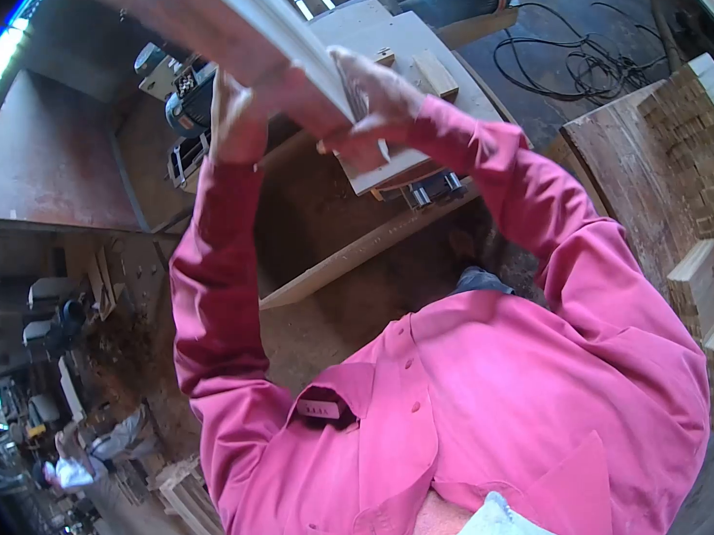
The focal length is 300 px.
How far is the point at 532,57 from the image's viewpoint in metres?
1.286

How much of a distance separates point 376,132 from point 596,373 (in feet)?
1.047

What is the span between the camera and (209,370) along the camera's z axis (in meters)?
0.292

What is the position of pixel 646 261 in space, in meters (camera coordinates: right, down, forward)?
(0.860, -0.021, 0.581)

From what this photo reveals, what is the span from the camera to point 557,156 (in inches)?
31.80

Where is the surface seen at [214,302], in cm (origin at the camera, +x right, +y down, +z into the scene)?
(-15.1, 3.6, 28.8)

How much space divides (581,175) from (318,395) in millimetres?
948

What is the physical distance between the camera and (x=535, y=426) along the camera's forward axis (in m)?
0.168

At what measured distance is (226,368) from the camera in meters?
0.308

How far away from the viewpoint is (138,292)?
78.19 inches

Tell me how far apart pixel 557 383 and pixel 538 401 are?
2.2 centimetres

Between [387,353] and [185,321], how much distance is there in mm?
266

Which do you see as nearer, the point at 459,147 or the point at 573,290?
the point at 573,290

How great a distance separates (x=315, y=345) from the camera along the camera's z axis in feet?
5.485

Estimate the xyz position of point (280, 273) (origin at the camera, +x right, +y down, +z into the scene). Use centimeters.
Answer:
(-44.8, 3.7, 170.8)

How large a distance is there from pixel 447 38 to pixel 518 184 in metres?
1.109

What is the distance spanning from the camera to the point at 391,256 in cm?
149.4

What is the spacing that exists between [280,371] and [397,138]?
66.92 inches

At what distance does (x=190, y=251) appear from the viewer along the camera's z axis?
28.0 centimetres
